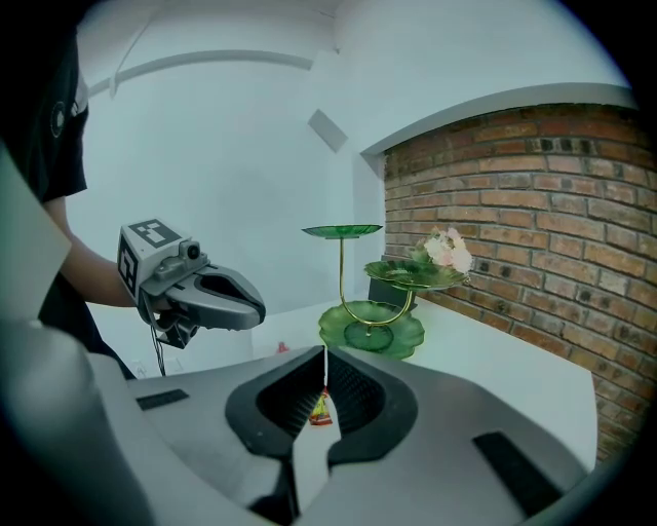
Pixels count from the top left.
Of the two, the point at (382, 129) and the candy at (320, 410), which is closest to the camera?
the candy at (320, 410)
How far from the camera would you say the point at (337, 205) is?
80.4 centimetres
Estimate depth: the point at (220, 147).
52.9 centimetres
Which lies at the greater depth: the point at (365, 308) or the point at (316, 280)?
the point at (316, 280)
